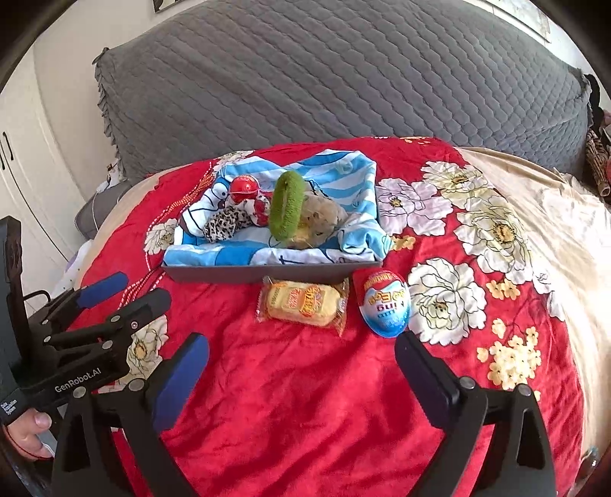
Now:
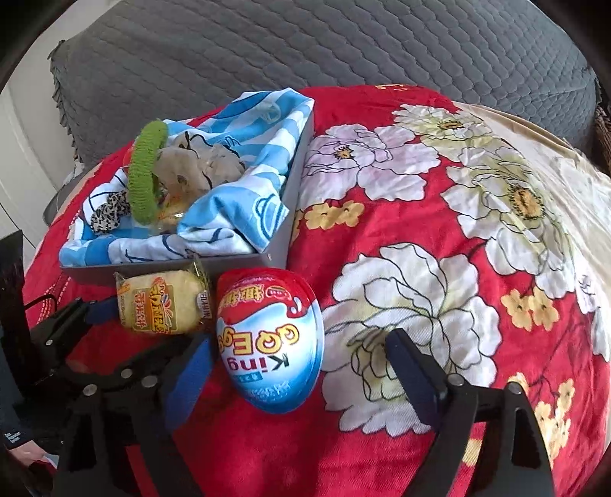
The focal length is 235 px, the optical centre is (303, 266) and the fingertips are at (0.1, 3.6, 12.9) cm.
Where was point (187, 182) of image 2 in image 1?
[319, 217]
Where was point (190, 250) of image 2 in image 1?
[343, 258]
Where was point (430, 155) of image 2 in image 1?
[447, 205]
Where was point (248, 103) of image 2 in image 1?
[330, 158]
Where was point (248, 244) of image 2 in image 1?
[375, 256]
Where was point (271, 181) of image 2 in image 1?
[377, 224]
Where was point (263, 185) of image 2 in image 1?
[380, 228]
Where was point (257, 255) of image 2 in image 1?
[377, 262]
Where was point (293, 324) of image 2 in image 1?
[403, 290]
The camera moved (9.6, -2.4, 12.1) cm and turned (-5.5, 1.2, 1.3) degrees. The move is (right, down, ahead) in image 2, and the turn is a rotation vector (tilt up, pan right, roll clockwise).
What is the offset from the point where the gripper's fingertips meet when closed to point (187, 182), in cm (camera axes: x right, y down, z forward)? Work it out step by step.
In image 1: (319, 217)
Lens distortion: too large to triangulate
Depth by eye: about 14.1 cm
Right of the camera: about -8.1 cm
Down from the camera: about -5.8 cm
From the fingertips = (right, down, depth) - fingertips = (-8.1, -5.8, 14.1) - (0.1, 3.6, 12.9) = (-8.2, -9.4, 1.2) cm
Between the fingers? no
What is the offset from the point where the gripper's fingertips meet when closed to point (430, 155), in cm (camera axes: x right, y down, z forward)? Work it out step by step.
In image 1: (447, 205)
Lens distortion: too large to triangulate
Depth by eye: about 18.5 cm
Right of the camera: about 12.3 cm
Down from the camera: about -10.8 cm
From the fingertips = (right, down, depth) - fingertips = (12.3, -10.8, 18.5) - (0.1, 3.6, 12.9) = (12.2, -14.4, 5.6) cm
Between the fingers? no
